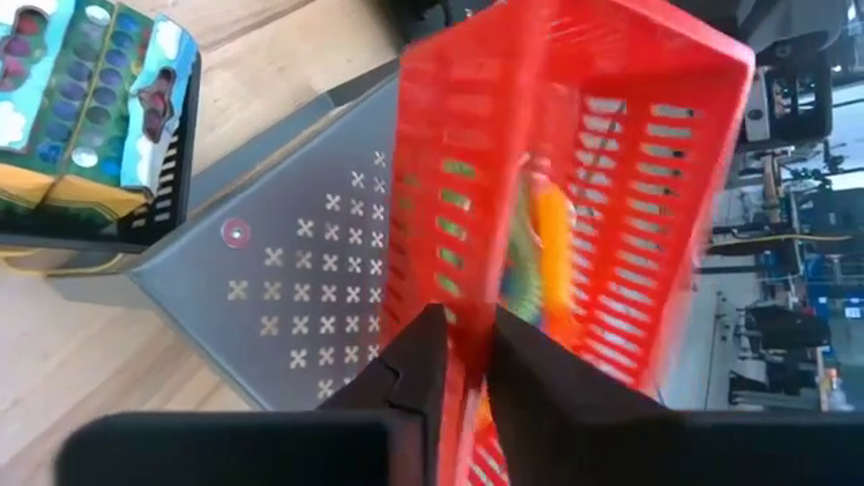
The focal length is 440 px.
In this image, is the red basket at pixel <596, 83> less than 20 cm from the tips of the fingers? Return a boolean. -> True
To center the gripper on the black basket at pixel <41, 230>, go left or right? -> Left
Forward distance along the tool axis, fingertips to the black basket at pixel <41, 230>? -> 0.079 m
